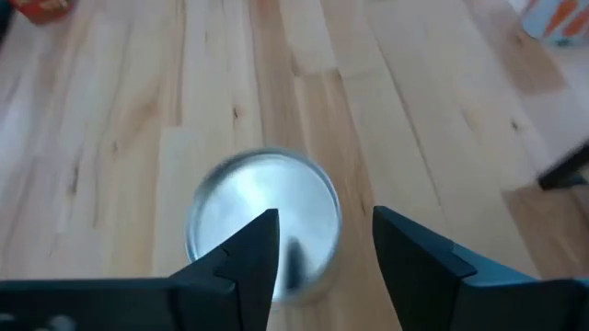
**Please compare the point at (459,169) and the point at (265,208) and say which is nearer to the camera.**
the point at (265,208)

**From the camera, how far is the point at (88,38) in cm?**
35.2 cm

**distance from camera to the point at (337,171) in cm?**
23.5 cm

